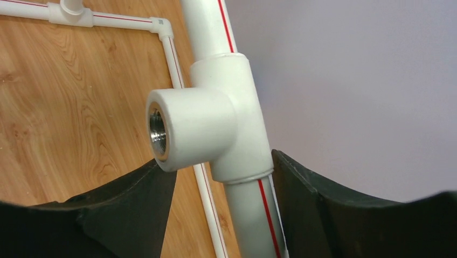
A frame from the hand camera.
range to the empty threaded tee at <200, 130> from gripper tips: 2 in.
